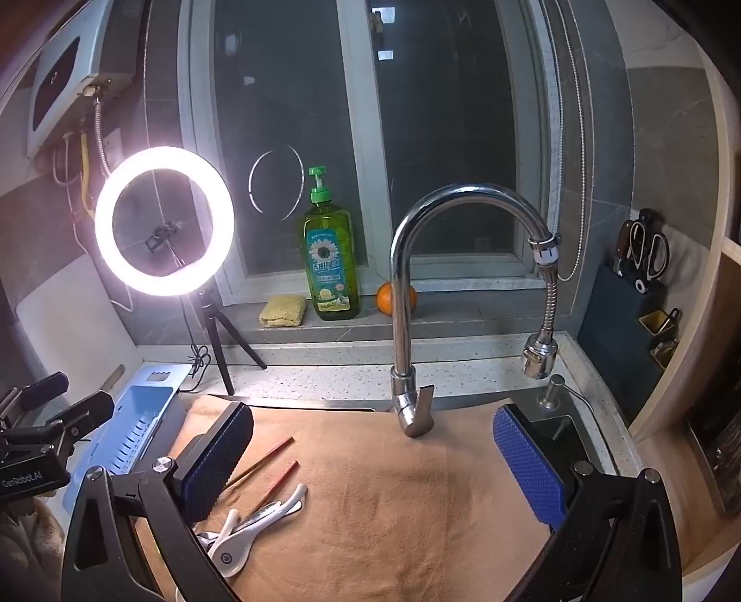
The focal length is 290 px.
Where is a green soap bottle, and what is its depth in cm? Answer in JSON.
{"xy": [328, 247], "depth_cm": 46.8}
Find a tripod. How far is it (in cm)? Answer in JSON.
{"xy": [209, 310], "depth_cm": 47.1}
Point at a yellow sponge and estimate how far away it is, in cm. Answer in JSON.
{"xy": [284, 310], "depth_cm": 55.3}
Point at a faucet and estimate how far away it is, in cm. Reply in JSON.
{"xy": [544, 360], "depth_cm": 32.5}
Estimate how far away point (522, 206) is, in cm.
24.0
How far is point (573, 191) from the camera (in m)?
0.410
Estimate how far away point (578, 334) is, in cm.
50.7
